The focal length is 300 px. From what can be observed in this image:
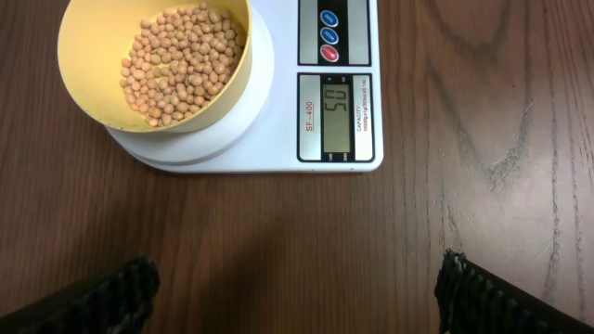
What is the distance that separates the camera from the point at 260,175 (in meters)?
0.230

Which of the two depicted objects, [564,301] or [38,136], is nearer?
[564,301]

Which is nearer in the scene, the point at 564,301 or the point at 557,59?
the point at 564,301

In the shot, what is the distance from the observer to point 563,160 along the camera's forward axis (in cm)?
20.9

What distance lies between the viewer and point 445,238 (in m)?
0.208

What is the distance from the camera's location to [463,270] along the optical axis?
86 mm

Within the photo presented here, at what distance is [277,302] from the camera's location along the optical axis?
0.211m

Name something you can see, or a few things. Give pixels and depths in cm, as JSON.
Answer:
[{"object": "scale", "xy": [269, 116], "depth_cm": 21.8}, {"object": "bowl", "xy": [93, 56], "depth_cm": 19.4}]

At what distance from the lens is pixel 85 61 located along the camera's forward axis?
0.189 m

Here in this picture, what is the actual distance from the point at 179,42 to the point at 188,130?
7.4 cm

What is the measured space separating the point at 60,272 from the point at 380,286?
0.250m

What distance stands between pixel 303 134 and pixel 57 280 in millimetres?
226

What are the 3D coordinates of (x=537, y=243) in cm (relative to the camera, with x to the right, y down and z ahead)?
(16.1, 5.1, 20.1)

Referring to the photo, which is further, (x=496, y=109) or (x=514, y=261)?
(x=496, y=109)

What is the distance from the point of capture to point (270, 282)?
21.4cm

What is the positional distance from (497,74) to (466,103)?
0.109ft

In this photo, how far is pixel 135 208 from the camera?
0.782 ft

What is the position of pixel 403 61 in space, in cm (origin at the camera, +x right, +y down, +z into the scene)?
(8.2, -8.4, 23.7)
